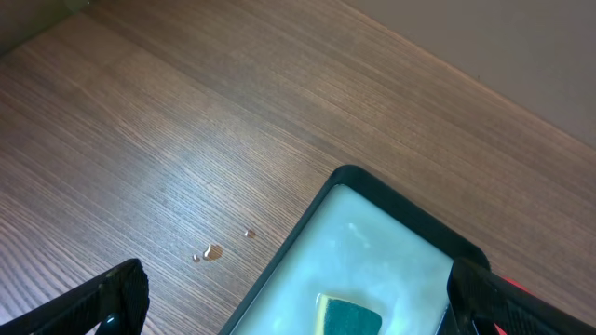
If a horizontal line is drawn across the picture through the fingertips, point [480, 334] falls below it.
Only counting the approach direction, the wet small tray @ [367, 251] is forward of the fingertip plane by 18 centimetres.
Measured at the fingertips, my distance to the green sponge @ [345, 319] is 21 centimetres.
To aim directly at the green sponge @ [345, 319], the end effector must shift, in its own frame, down.
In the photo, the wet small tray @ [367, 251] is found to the right of the gripper.
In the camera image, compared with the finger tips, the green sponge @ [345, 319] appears lower.
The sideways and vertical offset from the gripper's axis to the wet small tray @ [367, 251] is 7 centimetres to the right and 15 centimetres down.
